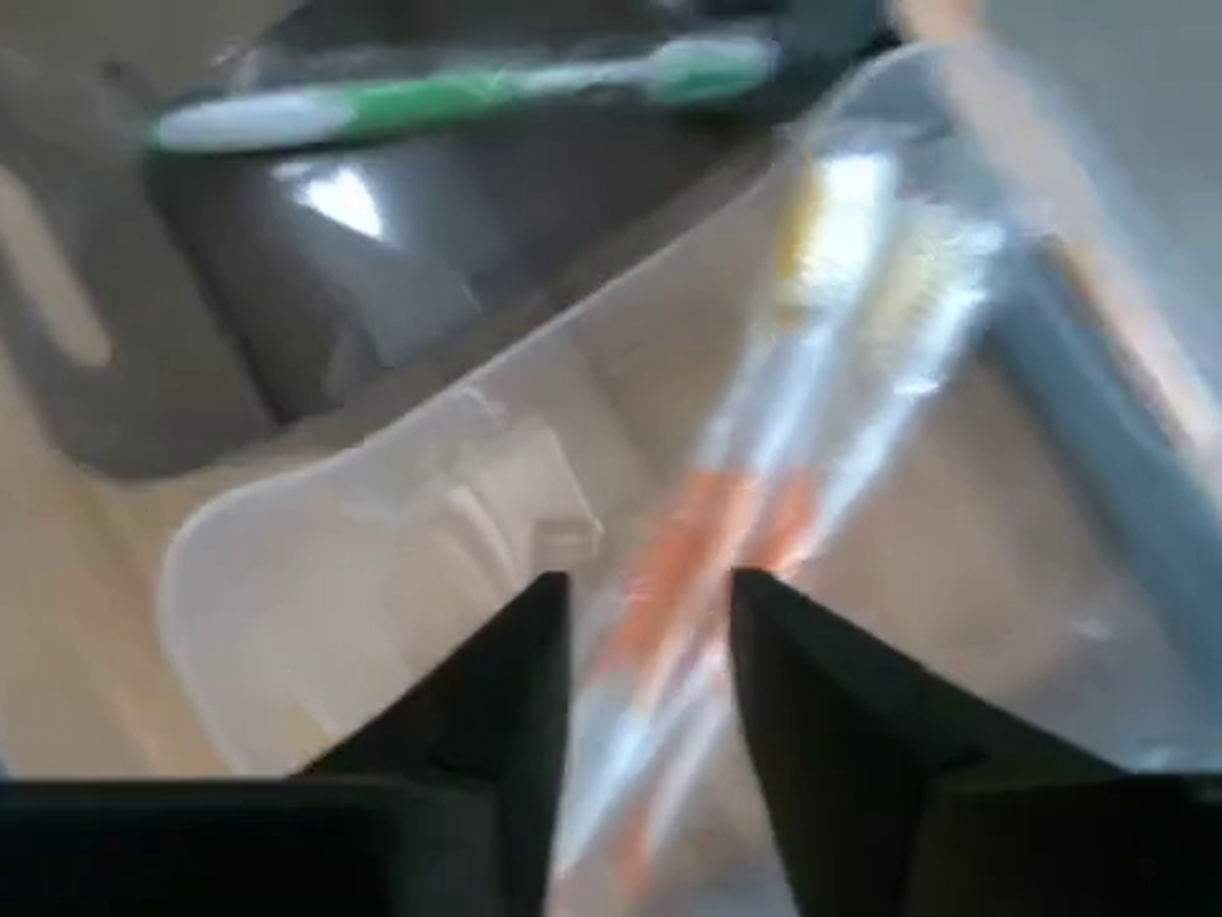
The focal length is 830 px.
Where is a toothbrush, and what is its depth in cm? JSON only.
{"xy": [701, 67], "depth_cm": 21.0}
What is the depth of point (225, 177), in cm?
24.5
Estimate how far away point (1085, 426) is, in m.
0.197
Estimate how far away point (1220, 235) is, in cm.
21.1
